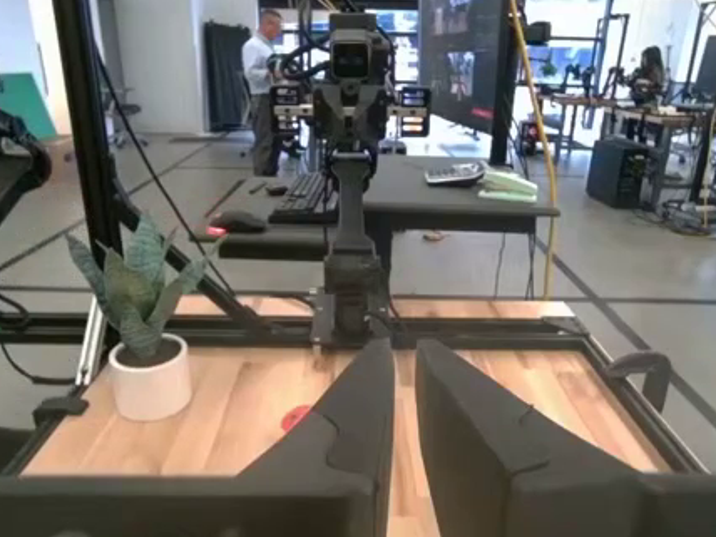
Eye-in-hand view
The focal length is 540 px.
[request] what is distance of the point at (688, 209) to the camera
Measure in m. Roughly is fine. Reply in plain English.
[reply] Relative to the camera, the point at (688, 209) sits at a depth of 4.1 m.
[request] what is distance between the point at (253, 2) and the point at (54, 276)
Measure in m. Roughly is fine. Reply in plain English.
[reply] As the crow flies, the point at (253, 2) to the point at (54, 276) is 3.5 m.
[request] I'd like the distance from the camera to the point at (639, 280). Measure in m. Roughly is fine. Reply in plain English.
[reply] Looking through the camera, the point at (639, 280) is about 3.2 m away.
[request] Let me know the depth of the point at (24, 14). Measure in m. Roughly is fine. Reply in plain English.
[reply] The distance between the camera and the point at (24, 14) comes out to 4.5 m.
